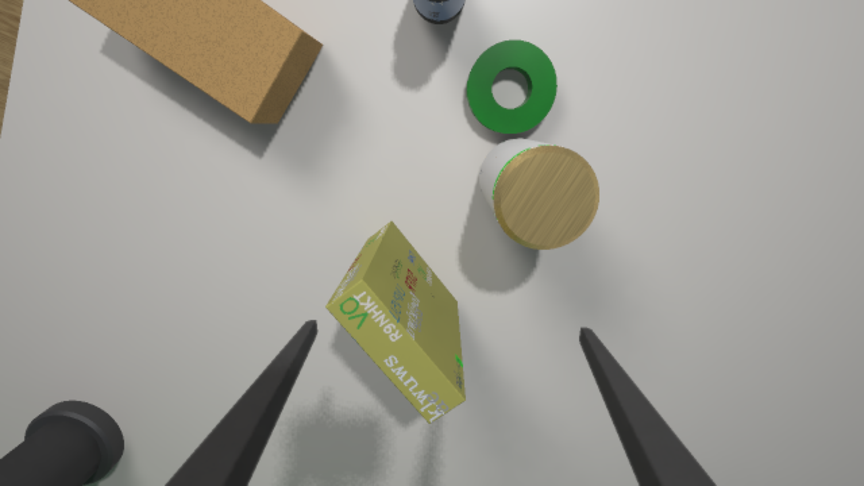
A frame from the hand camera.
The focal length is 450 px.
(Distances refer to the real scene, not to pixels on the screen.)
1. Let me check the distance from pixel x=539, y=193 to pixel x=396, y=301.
About 4.4in.
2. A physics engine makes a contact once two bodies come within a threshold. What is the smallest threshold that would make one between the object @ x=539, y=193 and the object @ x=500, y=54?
About 0.2in.
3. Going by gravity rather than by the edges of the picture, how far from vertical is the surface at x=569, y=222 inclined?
About 90 deg.
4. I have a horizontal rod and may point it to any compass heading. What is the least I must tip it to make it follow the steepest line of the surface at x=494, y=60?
About 0 deg.
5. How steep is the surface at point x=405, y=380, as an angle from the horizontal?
About 0 deg.
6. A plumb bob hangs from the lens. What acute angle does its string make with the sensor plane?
About 75 deg.
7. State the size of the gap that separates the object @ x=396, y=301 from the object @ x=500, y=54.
About 4.5in.
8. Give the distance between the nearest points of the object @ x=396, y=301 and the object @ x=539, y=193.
About 3.1in.
